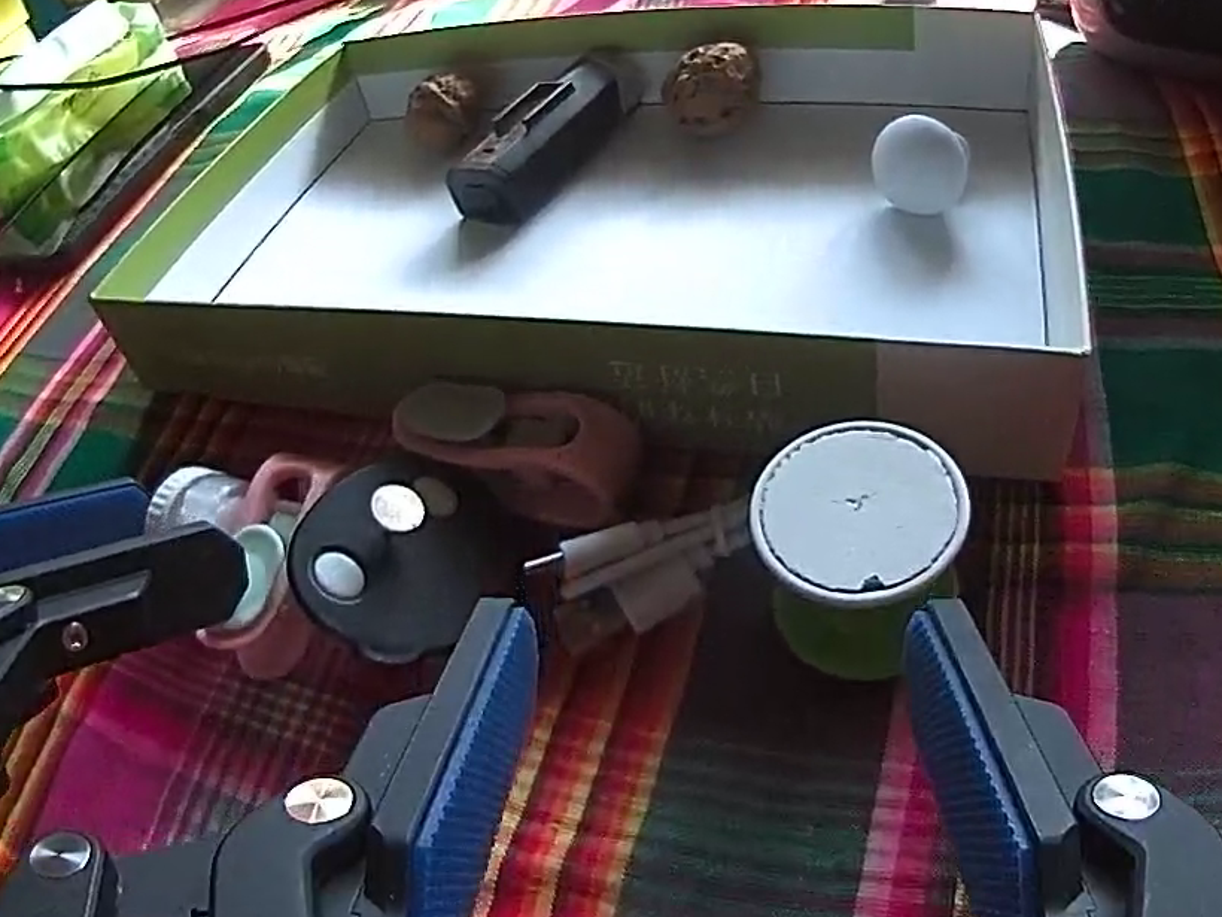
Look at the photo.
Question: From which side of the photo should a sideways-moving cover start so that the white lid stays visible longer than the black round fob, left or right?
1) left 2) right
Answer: 1)

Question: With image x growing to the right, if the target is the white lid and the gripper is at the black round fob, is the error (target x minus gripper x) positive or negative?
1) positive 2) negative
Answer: 1)

